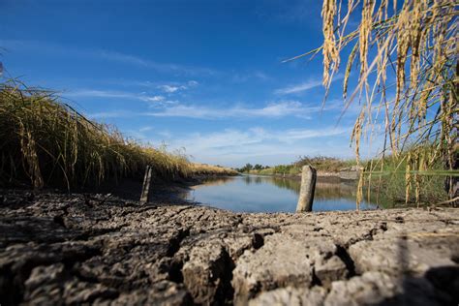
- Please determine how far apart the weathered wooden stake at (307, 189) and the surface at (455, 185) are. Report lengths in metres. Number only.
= 1.02
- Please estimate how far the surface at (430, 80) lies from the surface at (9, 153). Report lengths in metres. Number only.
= 2.97
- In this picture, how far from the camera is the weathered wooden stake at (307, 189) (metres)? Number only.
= 2.27
